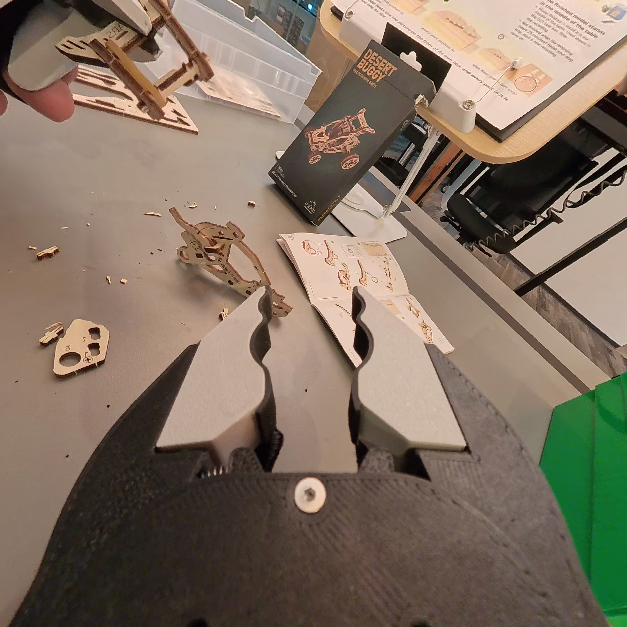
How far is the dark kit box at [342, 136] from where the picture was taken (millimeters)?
301 mm.

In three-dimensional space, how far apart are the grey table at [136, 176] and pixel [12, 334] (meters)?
0.175 m.

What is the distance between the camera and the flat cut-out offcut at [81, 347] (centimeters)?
13.6 cm.

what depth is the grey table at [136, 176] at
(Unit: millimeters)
240 mm.

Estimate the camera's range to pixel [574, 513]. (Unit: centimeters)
18.3 cm.

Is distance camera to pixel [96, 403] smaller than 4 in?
Nope.

